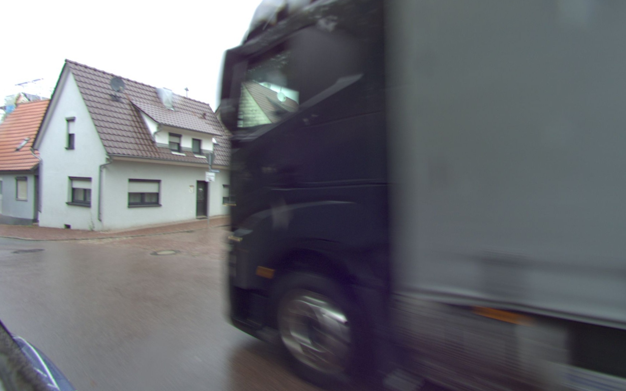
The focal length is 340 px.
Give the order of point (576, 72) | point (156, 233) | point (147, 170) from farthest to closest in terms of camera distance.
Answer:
point (147, 170) > point (156, 233) > point (576, 72)

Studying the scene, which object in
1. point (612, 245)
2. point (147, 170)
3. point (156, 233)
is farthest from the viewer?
point (147, 170)

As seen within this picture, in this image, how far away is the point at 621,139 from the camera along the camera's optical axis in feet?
4.50

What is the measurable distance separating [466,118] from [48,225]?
19.3 metres

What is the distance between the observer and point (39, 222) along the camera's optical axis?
52.9 ft

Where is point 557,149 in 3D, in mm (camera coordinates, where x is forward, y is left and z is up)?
(1516, -1096, 199)

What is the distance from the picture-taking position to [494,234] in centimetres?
176

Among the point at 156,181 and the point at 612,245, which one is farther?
the point at 156,181

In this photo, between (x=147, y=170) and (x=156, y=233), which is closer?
(x=156, y=233)

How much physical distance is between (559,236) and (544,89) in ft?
2.12

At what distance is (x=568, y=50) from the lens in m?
1.48

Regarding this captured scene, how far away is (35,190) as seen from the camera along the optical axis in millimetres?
16740

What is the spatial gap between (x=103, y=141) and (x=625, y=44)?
15.5m

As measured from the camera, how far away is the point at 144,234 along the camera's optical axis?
1349 centimetres

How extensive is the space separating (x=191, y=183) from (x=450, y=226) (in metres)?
17.2

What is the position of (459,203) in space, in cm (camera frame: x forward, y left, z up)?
(182, -79, -4)

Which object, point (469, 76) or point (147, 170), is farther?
point (147, 170)

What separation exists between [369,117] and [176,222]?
53.6ft

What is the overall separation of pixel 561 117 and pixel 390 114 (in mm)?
903

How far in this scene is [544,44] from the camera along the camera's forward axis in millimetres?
1539

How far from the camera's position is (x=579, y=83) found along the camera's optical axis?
145 cm

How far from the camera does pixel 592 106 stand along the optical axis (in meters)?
1.44

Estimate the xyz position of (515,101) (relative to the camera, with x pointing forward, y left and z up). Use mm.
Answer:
(1643, -984, 443)
